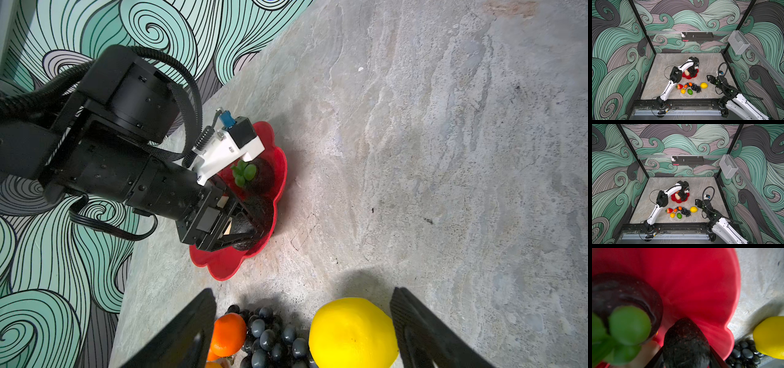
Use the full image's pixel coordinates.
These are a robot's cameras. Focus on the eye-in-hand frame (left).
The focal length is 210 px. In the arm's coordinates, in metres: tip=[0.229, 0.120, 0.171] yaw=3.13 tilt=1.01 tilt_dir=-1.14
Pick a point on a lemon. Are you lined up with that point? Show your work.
Lemon: pixel (351, 335)
Where the gripper would land if lowered straight down: (388, 285)
Gap right in the picture ≈ -0.023 m
Gap up in the picture ≈ -0.034 m
Picture right, in the arm's axes = (cos(yaw), sin(yaw)) = (cos(3.13), sin(3.13)) = (-1.000, 0.012)
Picture up, in the arm's axes = (-sin(yaw), cos(yaw)) = (-0.012, -1.000)
Move = gap right × picture right + gap up × picture up = -0.023 × (-1.000, 0.012) + (-0.034) × (-0.012, -1.000) = (0.023, 0.034) m
Goal = tip + move = (0.229, 0.120) + (0.023, 0.034) = (0.252, 0.154) m
Length of the move = √(0.023² + 0.034²) = 0.041 m
Lined up (within 0.02 m)? 0.041 ≥ 0.02, so no
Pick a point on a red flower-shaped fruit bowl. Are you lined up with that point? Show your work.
Red flower-shaped fruit bowl: pixel (229, 265)
Where the gripper would land if lowered straight down: (388, 285)
Gap right in the picture ≈ -0.224 m
Gap up in the picture ≈ 0.024 m
Picture right, in the arm's axes = (cos(yaw), sin(yaw)) = (cos(3.13), sin(3.13)) = (-1.000, 0.012)
Picture up, in the arm's axes = (-sin(yaw), cos(yaw)) = (-0.012, -1.000)
Move = gap right × picture right + gap up × picture up = -0.224 × (-1.000, 0.012) + 0.024 × (-0.012, -1.000) = (0.224, -0.027) m
Goal = tip + move = (0.229, 0.120) + (0.224, -0.027) = (0.453, 0.093) m
Length of the move = √(0.224² + (-0.027)²) = 0.226 m
Lined up (within 0.02 m)? 0.226 ≥ 0.02, so no
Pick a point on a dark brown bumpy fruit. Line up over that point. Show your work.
Dark brown bumpy fruit: pixel (245, 227)
Where the gripper would land if lowered straight down: (388, 285)
Gap right in the picture ≈ -0.158 m
Gap up in the picture ≈ 0.064 m
Picture right, in the arm's axes = (cos(yaw), sin(yaw)) = (cos(3.13), sin(3.13)) = (-1.000, 0.012)
Picture up, in the arm's axes = (-sin(yaw), cos(yaw)) = (-0.012, -1.000)
Move = gap right × picture right + gap up × picture up = -0.158 × (-1.000, 0.012) + 0.064 × (-0.012, -1.000) = (0.157, -0.066) m
Goal = tip + move = (0.229, 0.120) + (0.157, -0.066) = (0.386, 0.054) m
Length of the move = √(0.157² + (-0.066)²) = 0.170 m
Lined up before the move (within 0.02 m)? 0.170 ≥ 0.02, so no
